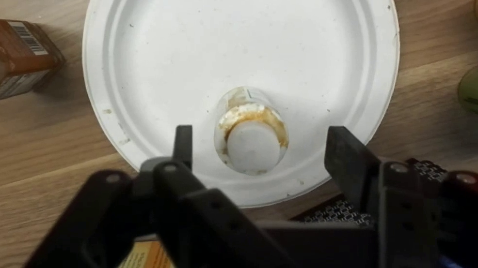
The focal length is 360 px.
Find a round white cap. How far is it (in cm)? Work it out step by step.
Location: (253, 147)
Edge pixels: (227, 148), (280, 148)
Span in the image = 280 - 227 = 53 px
Actual span: about 2.7 cm
Depth = focal length * actual span / span in the image = 360 * 2.7 / 53 = 18.3 cm
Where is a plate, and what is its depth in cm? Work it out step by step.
Location: (238, 2)
Edge pixels: (83, 63), (398, 63)
Span in the image = 398 - 83 = 315 px
Actual span: about 21.9 cm
Depth = focal length * actual span / span in the image = 360 * 21.9 / 315 = 25.0 cm
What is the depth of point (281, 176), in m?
0.26
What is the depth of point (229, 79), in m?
0.27
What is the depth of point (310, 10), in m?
0.25
